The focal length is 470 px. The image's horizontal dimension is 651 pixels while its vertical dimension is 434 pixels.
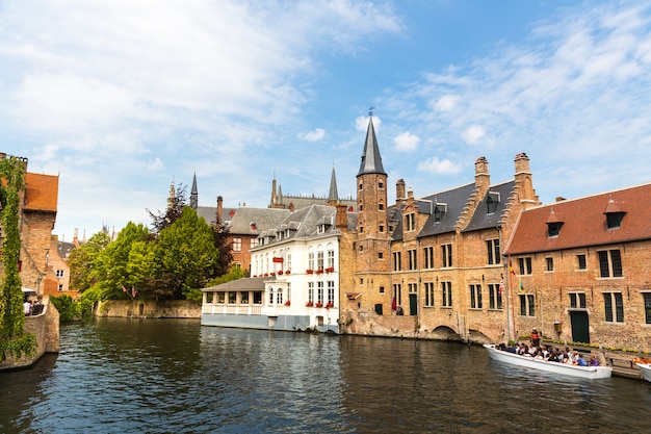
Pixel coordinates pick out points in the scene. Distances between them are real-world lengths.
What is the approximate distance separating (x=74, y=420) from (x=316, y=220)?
38.5m

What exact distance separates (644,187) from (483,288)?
42.9 feet

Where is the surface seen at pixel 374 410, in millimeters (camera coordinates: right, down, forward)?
(1942, 7605, 18453)

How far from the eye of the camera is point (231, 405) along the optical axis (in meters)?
19.4

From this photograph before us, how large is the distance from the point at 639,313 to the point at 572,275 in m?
4.64

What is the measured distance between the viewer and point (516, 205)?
36375 millimetres

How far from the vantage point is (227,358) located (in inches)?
1214

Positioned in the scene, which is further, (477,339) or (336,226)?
(336,226)

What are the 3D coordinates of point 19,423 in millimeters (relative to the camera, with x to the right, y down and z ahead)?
(-10572, 7108, 16203)

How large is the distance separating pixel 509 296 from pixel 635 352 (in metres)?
9.73

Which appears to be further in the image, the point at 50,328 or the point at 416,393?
the point at 50,328

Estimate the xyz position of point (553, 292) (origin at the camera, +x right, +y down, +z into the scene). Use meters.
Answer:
(15.36, 5.11, 31.59)

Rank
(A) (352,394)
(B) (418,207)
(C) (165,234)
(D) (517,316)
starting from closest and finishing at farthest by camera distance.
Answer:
(A) (352,394), (D) (517,316), (B) (418,207), (C) (165,234)

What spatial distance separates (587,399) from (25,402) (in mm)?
23193

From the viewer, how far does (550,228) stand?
3297 centimetres

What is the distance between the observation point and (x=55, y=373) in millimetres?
24891

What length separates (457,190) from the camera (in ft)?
143

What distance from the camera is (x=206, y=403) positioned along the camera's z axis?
19609 mm

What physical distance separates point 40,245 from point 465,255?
119 feet

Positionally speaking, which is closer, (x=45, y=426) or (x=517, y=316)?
(x=45, y=426)

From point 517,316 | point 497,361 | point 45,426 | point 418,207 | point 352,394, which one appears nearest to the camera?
point 45,426

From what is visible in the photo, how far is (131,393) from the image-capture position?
21.1 metres

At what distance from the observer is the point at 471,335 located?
3775 centimetres
